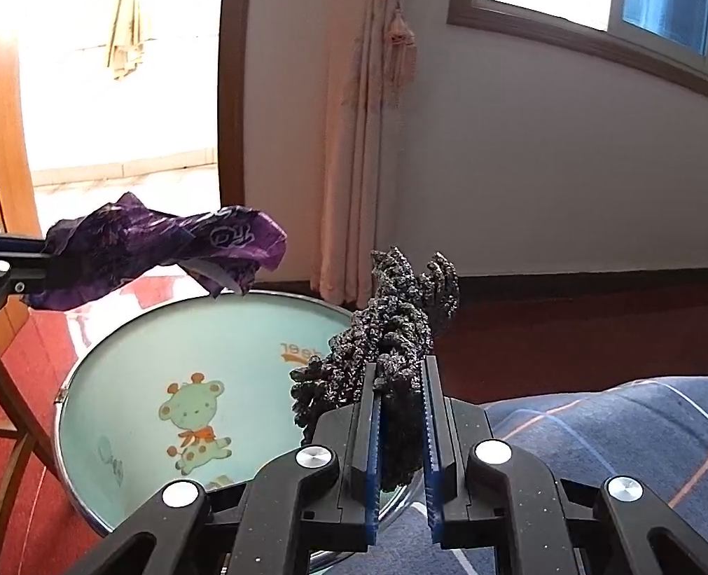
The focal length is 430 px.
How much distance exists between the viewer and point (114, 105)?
2.240 metres

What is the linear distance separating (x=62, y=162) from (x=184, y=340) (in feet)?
9.406

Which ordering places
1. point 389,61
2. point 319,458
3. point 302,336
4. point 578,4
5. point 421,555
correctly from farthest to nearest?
point 578,4, point 389,61, point 302,336, point 421,555, point 319,458

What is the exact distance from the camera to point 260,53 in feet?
3.005

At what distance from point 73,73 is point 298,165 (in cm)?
217.7

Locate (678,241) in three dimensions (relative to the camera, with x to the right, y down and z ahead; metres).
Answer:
(1.357, -0.179, 1.439)

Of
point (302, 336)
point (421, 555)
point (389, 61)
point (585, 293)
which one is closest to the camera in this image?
point (421, 555)

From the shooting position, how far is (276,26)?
0.882 meters

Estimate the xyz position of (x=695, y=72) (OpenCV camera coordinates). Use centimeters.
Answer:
(123.7, -78.1, 106.3)

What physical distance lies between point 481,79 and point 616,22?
572 mm

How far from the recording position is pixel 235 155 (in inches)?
41.50

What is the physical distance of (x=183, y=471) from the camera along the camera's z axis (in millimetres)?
349

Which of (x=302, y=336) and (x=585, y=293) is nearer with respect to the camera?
(x=302, y=336)

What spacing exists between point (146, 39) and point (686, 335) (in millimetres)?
3145

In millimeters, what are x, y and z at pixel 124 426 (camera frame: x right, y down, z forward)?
(-173, 104, 279)

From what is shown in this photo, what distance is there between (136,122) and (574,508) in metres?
2.887

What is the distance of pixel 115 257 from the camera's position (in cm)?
19.4

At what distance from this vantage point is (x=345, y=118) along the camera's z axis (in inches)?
36.48

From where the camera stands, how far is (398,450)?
110 mm

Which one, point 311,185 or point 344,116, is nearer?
point 344,116

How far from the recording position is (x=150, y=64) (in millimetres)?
2160

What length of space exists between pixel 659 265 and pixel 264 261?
1.837 meters
